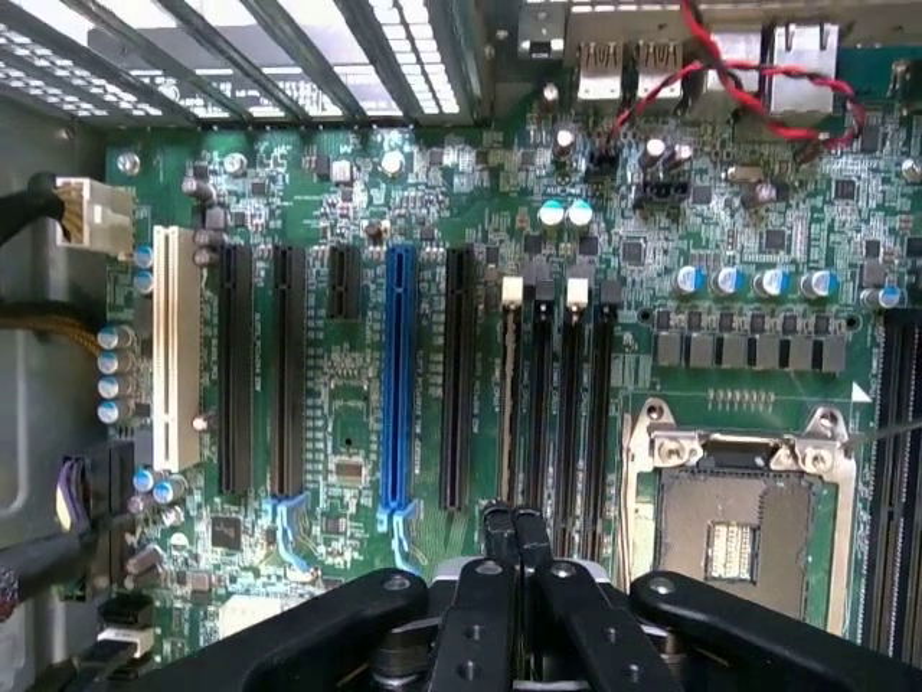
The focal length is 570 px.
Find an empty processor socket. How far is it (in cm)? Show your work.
Pixel: (735, 534)
Edge pixels: (625, 509), (854, 521)
Apparent size = sqrt((854 - 625)**2 + (521 - 509)**2) = 229 px
Actual size ~ 7.5 cm
Distance = focal length * actual size / apparent size = 570 * 7.5 / 229 = 18.7 cm
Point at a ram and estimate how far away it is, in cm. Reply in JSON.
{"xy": [507, 404], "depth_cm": 17.9}
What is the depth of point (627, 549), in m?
0.20
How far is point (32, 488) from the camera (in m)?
0.19
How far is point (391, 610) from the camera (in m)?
0.09
